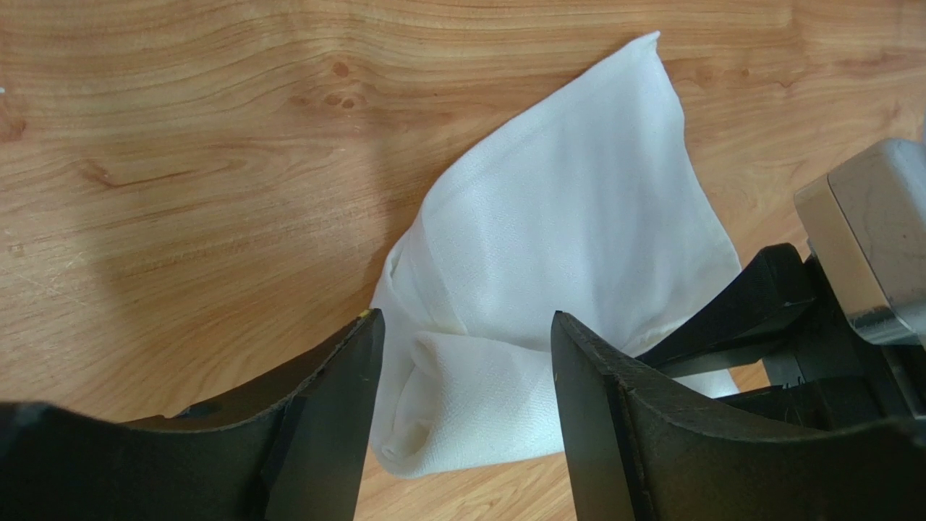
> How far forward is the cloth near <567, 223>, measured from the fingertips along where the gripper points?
3.1 in
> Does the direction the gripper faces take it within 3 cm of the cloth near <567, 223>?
no
